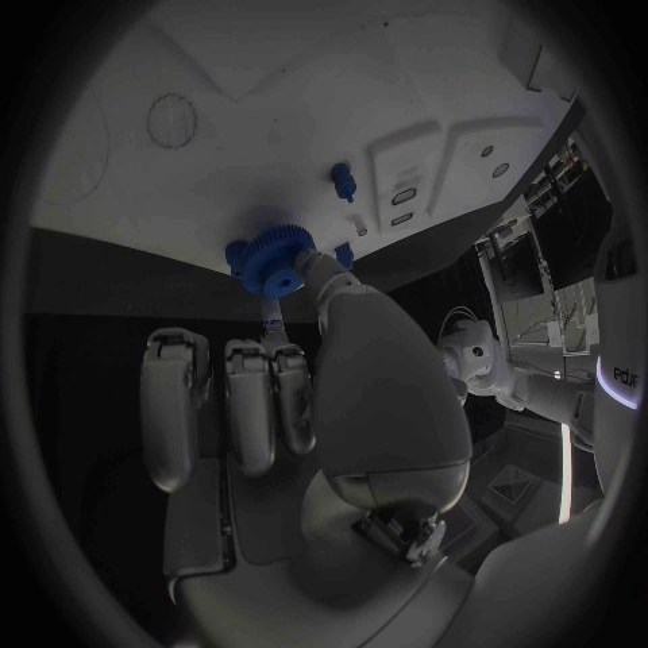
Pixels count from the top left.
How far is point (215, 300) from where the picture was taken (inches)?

Roughly 9.2 in

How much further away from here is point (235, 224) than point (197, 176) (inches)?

Roughly 1.9 in

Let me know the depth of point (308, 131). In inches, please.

Roughly 3.0 in

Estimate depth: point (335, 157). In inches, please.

Roughly 3.8 in

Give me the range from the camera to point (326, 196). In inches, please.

Roughly 5.1 in

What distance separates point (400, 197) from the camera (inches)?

Roughly 5.5 in

